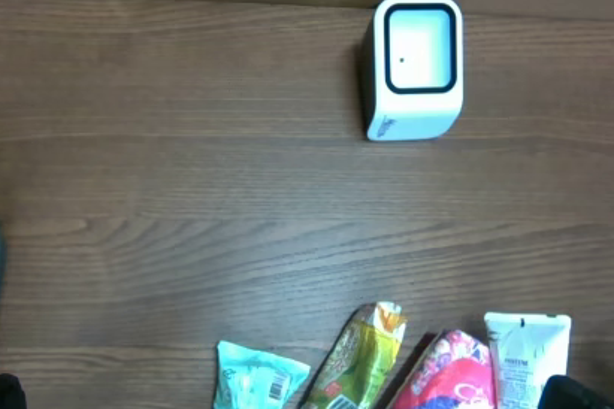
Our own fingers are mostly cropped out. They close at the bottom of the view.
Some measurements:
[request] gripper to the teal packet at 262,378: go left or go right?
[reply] I'm going with left.
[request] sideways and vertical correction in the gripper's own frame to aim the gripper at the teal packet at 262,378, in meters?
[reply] The sideways and vertical offset from the gripper's axis to the teal packet at 262,378 is 0.011m left and 0.235m down.
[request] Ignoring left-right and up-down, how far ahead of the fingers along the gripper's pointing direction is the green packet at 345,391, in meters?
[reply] It's 0.241m.
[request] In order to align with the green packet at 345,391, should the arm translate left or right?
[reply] For the green packet at 345,391, it's right.
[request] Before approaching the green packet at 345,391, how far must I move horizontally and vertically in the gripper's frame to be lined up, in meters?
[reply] It's 0.061m right and 0.233m down in the gripper's frame.
